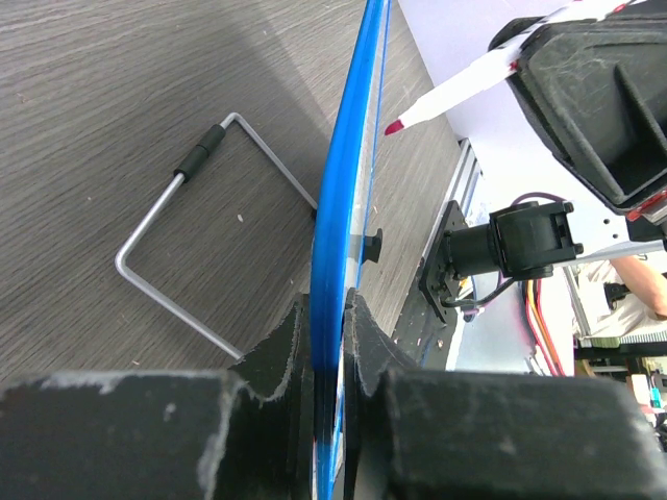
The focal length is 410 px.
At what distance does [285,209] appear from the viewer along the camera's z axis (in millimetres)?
312

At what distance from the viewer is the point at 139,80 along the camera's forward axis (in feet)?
0.761

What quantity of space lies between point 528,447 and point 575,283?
1455 millimetres

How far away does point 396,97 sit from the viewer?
0.534 meters

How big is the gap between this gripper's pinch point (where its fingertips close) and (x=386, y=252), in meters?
0.285

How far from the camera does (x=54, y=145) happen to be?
18.9cm

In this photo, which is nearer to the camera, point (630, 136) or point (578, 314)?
point (630, 136)

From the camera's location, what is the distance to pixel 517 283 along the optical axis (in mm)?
826

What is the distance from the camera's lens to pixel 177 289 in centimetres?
22.5

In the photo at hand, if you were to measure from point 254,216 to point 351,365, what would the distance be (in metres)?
0.216

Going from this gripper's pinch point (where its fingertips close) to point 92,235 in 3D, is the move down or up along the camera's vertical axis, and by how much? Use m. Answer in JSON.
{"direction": "up", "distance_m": 0.026}

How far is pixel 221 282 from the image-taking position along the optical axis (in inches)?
9.85

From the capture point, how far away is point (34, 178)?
18.0 centimetres

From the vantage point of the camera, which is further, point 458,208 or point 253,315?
point 458,208

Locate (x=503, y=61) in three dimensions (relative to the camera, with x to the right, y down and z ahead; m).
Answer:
(0.056, -0.063, 0.134)

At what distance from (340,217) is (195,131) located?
201mm

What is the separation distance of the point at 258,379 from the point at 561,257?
450mm

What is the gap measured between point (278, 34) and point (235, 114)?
0.115m

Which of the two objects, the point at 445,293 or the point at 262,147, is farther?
the point at 445,293

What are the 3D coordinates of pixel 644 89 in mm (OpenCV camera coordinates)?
(113, -59, 147)

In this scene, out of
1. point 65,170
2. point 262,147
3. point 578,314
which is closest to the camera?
point 65,170

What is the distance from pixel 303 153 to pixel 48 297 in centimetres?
22.2

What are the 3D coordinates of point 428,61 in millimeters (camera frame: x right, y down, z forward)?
(157, -317, 677)

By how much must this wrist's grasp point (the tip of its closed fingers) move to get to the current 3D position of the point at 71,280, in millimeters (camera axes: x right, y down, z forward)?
(-116, -5, 34)

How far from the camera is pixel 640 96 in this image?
0.477 feet

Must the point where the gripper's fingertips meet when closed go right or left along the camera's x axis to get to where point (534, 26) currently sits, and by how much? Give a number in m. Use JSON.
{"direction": "right", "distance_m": 0.070}

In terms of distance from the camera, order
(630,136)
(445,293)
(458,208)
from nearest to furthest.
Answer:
1. (630,136)
2. (445,293)
3. (458,208)
